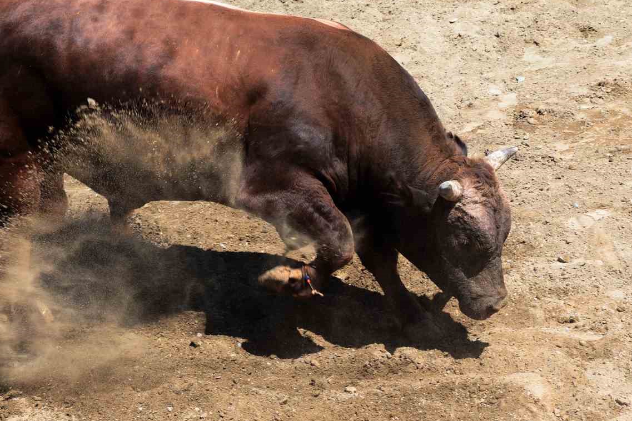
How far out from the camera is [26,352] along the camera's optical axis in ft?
16.9

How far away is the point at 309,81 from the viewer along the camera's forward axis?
4840mm

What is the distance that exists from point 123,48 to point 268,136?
1016 mm

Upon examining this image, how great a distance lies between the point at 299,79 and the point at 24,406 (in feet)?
8.11

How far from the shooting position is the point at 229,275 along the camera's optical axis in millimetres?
5900

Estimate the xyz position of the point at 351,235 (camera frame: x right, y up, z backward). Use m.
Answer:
(0.21, -0.15, -4.90)

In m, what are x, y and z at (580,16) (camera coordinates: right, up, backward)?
(2.88, 2.11, -8.71)

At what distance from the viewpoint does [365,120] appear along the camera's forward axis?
4.92 m

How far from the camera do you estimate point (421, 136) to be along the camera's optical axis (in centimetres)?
500

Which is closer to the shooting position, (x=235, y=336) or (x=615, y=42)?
(x=235, y=336)

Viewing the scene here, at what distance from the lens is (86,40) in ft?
16.1

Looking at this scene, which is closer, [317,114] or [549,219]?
[317,114]

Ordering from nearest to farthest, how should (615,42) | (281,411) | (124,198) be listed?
1. (281,411)
2. (124,198)
3. (615,42)

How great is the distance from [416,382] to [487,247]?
909mm

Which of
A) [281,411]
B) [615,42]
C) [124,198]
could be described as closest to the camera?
[281,411]

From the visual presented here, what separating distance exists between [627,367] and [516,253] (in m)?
1.34

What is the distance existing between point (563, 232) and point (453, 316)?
1.23 m

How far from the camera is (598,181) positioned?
6.48 metres

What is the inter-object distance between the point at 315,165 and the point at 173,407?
163 centimetres

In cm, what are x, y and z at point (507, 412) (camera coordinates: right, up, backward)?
(107, -113, -450)

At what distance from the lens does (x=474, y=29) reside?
873cm

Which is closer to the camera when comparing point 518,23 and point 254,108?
point 254,108

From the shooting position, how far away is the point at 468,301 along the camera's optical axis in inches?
196
